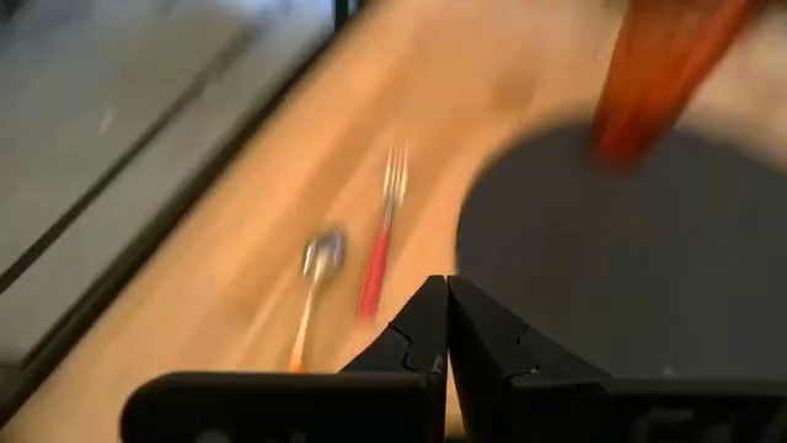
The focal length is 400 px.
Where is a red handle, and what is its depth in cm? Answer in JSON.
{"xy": [375, 272], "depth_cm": 40.3}
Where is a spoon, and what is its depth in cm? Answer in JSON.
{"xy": [324, 252], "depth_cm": 42.7}
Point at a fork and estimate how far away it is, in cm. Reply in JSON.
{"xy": [395, 183], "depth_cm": 44.9}
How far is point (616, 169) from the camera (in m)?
0.434
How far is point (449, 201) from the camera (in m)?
0.437
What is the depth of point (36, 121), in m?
1.503
